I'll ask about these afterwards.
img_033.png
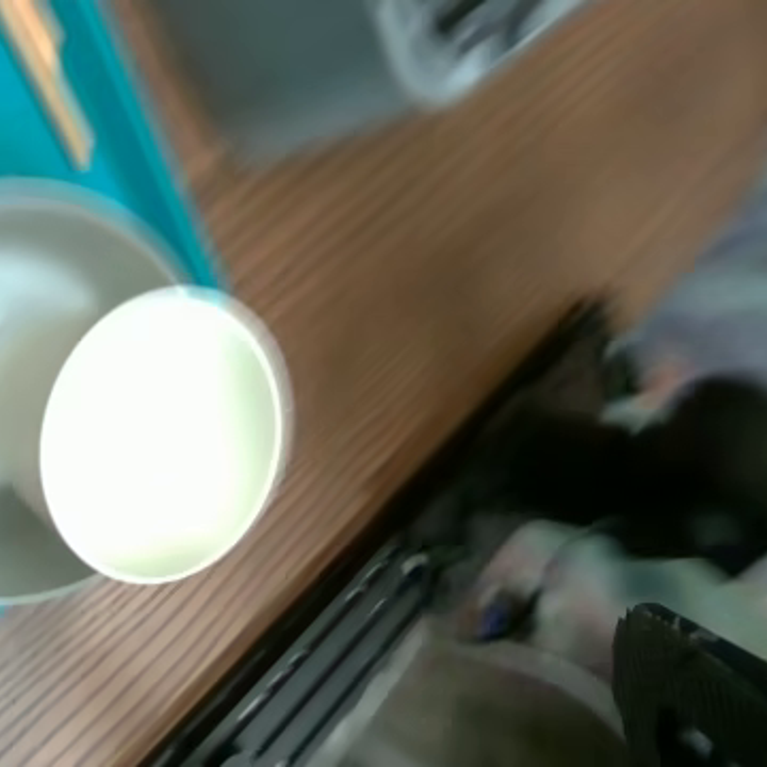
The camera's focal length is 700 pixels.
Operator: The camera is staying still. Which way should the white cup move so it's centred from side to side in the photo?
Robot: Right.
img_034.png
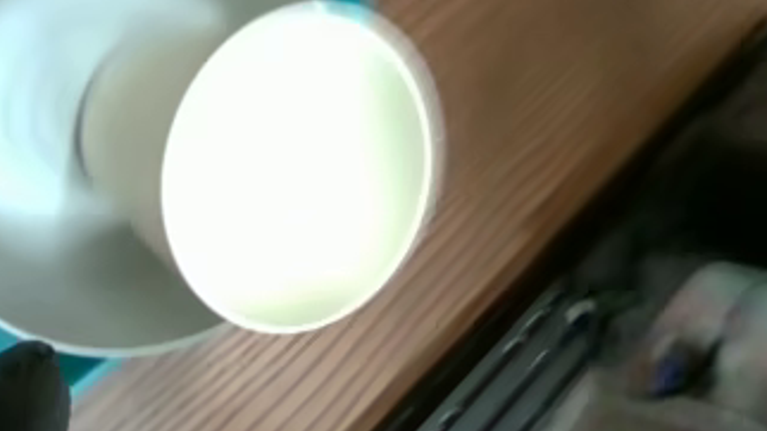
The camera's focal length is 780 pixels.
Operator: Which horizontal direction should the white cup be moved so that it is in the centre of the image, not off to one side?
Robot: Right.
